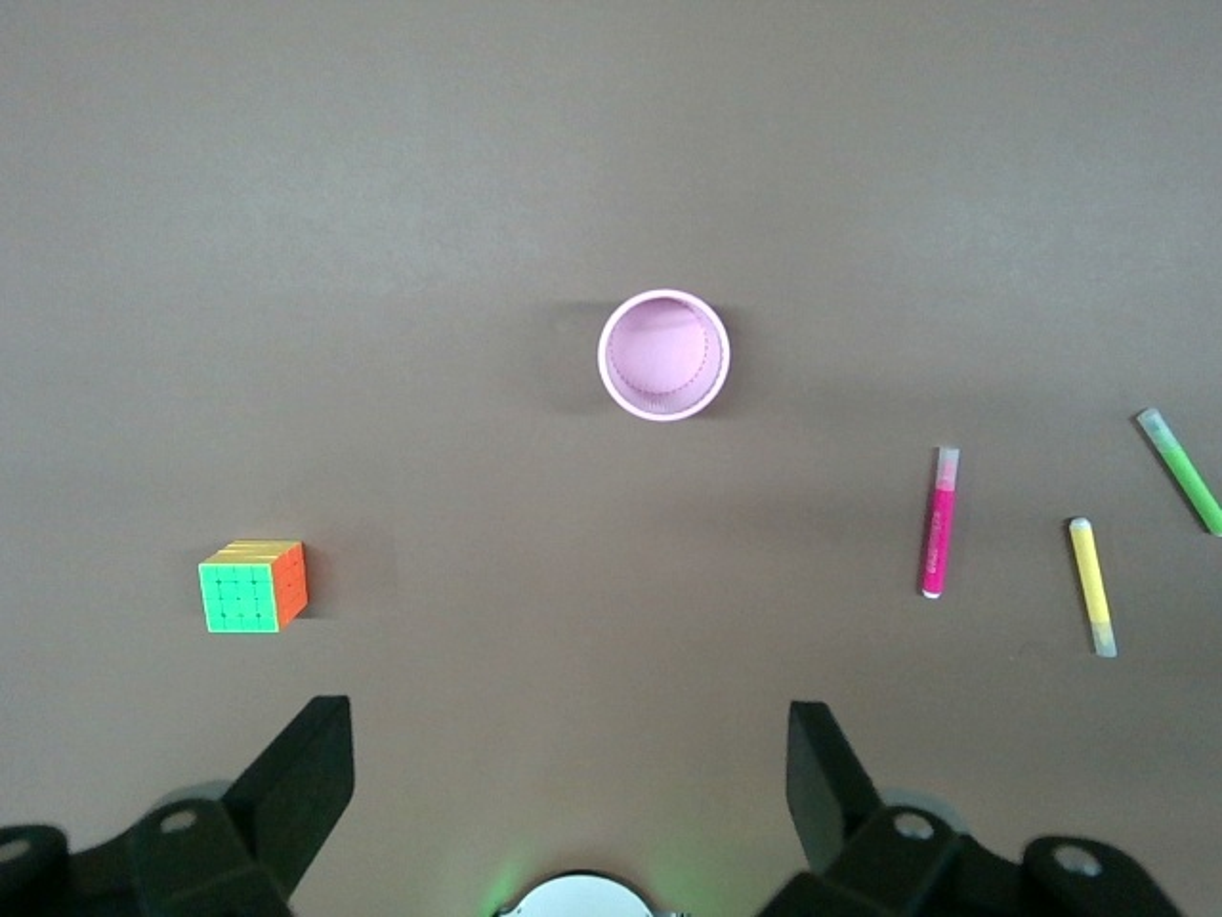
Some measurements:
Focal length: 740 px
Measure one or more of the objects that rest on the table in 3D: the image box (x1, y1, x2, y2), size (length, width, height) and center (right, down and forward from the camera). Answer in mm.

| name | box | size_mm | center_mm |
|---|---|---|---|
| rubik's cube | [199, 541, 307, 632] | [67, 62, 58] | [-294, 100, 619] |
| pink cup | [598, 288, 729, 422] | [94, 90, 73] | [37, -80, 564] |

